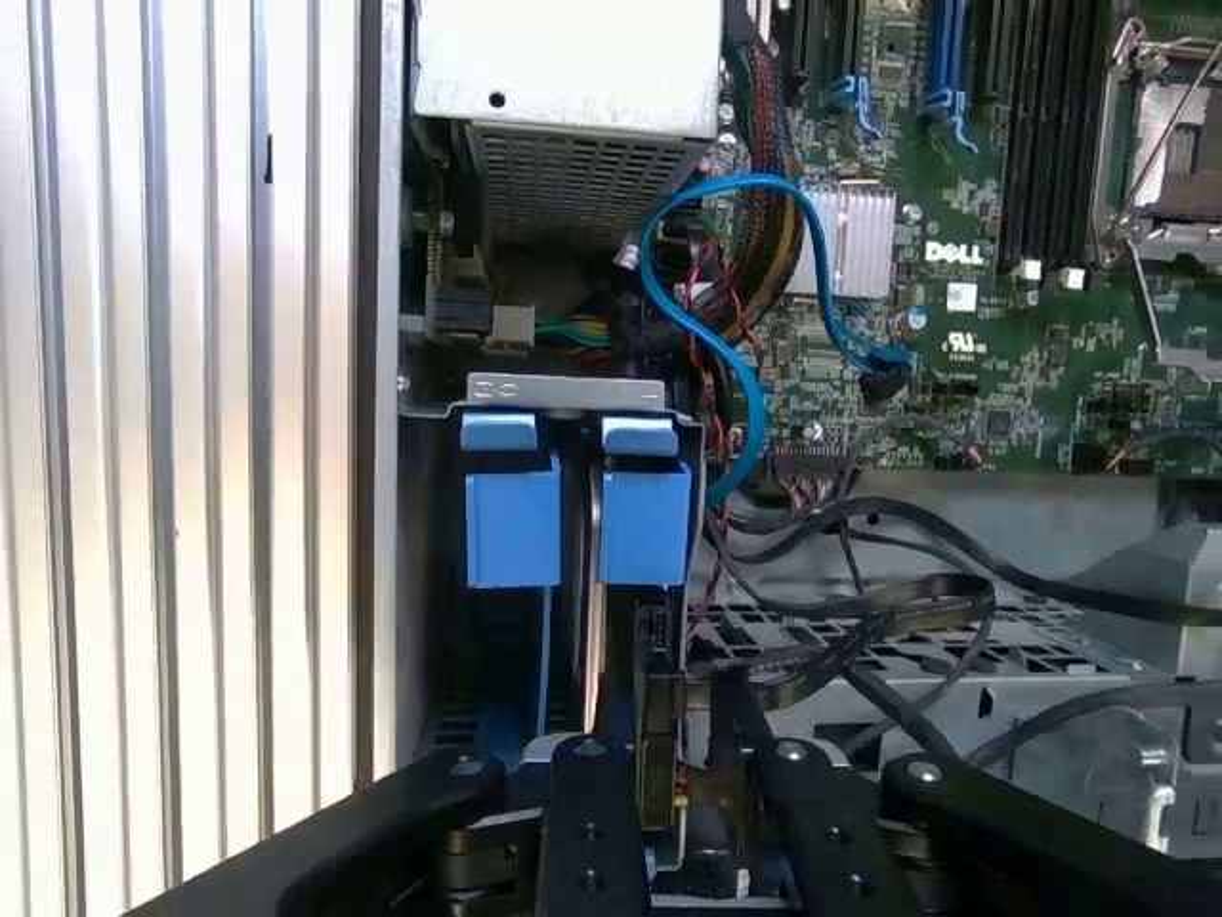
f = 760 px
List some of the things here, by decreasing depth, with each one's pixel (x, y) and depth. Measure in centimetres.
- black cable: [1150, 440]; 33.5 cm
- green motherboard: [1043, 354]; 32.8 cm
- black memory slot: [1058, 73]; 31.2 cm
- black memory slot: [991, 27]; 30.4 cm
- silver heat sink: [858, 220]; 30.3 cm
- corrugated metal panel: [178, 176]; 29.1 cm
- black cable: [980, 640]; 26.1 cm
- black cable: [1158, 694]; 22.3 cm
- blue plastic latch: [644, 514]; 17.2 cm
- blue plastic latch: [512, 520]; 16.9 cm
- blue plastic latch: [634, 436]; 16.5 cm
- blue plastic latch: [485, 430]; 16.1 cm

